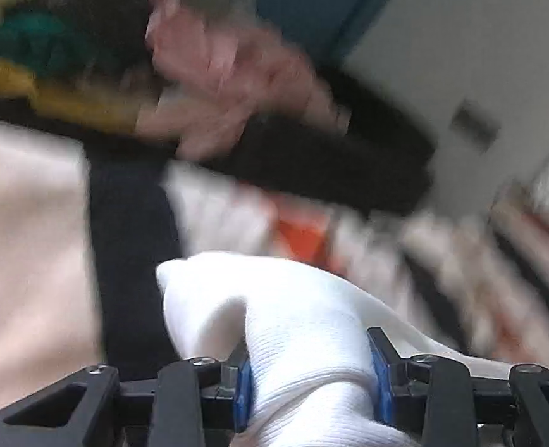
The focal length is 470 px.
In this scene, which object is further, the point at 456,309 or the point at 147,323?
the point at 456,309

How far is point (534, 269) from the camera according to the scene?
0.839 meters

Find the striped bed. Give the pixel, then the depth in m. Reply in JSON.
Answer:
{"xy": [7, 241], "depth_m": 0.307}

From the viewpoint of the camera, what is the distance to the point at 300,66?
1261mm

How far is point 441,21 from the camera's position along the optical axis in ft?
5.041

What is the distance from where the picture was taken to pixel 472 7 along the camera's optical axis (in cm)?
144.7

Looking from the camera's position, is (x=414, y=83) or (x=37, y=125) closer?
(x=37, y=125)

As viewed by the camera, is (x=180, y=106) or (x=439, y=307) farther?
(x=180, y=106)

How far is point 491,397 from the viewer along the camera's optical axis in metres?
0.086

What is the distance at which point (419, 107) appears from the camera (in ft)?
5.127

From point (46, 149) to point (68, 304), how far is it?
170mm

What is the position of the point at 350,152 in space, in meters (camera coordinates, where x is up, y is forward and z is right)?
(0.169, 1.109, 0.180)

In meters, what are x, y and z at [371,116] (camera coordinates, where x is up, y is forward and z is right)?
(0.369, 1.576, 0.329)

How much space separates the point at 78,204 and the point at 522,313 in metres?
0.732

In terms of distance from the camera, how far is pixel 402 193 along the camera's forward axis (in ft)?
4.263

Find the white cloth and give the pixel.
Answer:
(310,355)

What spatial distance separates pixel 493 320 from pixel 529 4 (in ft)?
3.792

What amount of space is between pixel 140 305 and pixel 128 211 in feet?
0.327

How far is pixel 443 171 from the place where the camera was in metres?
1.454
